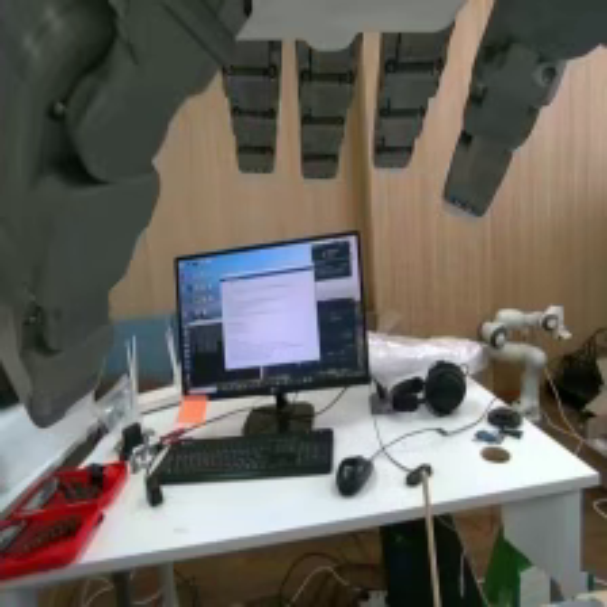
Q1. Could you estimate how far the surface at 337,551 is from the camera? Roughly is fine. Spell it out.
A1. one thousand seven hundred forty millimetres

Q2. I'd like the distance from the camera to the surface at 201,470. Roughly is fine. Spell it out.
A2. eight hundred eighty-three millimetres

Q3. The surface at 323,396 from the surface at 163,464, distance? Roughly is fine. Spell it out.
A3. five hundred thirteen millimetres

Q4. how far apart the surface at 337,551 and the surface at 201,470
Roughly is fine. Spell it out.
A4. one thousand one hundred eight millimetres

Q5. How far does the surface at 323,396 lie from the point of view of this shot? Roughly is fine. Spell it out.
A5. one thousand two hundred twenty-one millimetres

